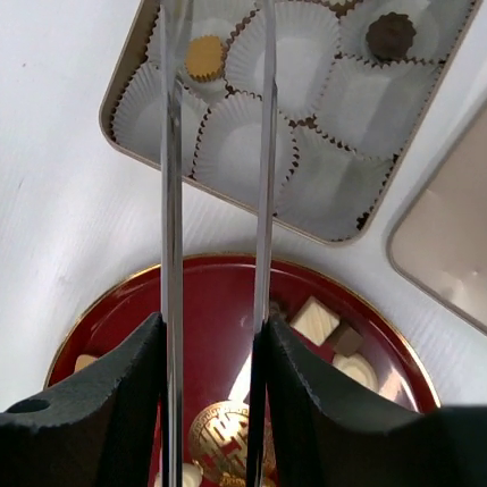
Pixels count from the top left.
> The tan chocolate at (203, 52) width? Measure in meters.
I'd estimate 0.027 m.
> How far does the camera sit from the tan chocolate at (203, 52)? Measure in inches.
Approximately 12.0 in.
